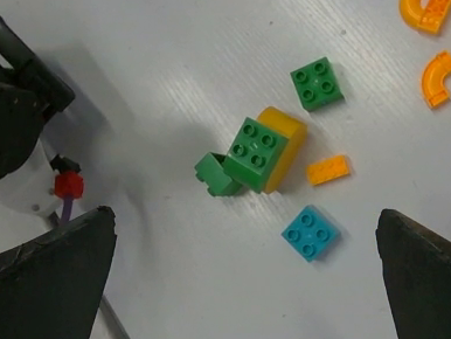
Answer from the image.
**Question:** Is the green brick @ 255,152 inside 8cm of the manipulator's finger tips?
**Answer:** no

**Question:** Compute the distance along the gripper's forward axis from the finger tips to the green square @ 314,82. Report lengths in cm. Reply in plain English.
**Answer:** 19.6cm.

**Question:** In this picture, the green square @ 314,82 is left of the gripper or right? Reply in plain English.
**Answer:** right

